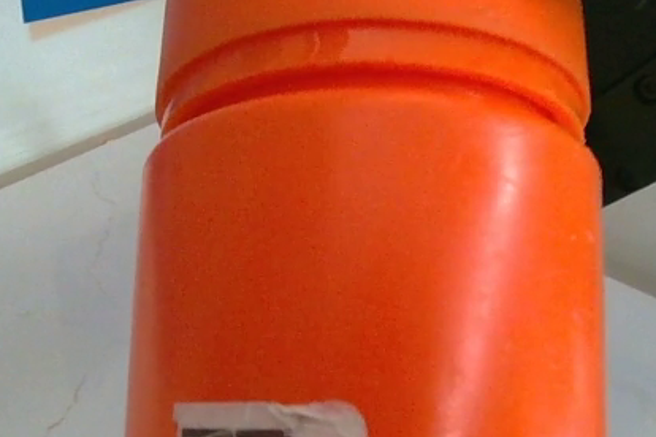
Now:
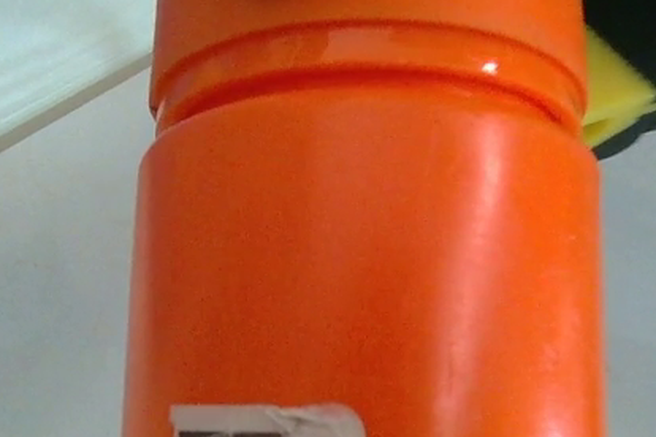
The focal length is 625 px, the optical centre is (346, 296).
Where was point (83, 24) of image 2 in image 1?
[9, 114]
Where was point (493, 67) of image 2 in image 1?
moved
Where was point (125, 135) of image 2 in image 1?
[41, 224]
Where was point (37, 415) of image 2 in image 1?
out of view
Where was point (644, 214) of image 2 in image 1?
hidden
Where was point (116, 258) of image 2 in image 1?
[19, 349]
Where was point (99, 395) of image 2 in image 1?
out of view
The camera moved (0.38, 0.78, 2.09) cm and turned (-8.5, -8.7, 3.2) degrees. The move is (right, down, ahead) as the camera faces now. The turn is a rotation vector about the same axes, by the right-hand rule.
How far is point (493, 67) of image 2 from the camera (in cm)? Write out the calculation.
Match in image 1: it moved, so can't triangulate
Depth by eye ≈ 5.7 cm
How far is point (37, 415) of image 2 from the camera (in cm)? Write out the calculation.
Match in image 1: out of view, so can't triangulate
Depth by eye ≈ 34.6 cm
